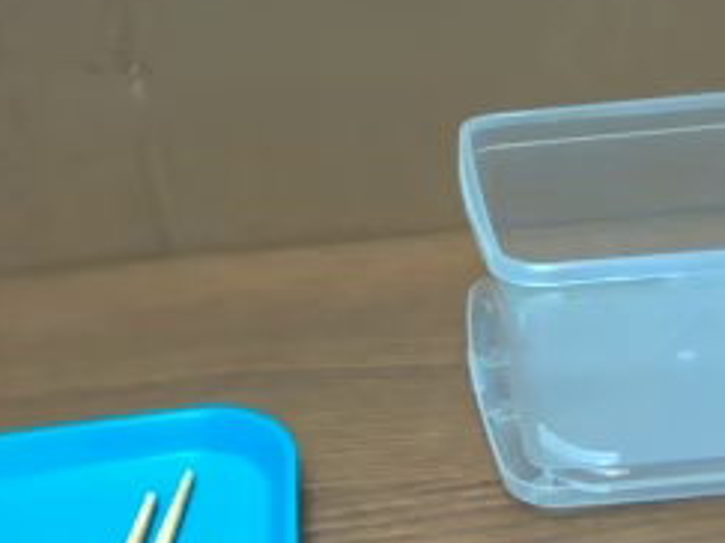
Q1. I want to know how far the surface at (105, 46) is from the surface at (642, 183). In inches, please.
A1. 13.0 inches.

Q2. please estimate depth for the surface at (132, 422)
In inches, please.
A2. 17.5 inches.

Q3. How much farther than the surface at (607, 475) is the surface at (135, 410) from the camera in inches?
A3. 3.8 inches.

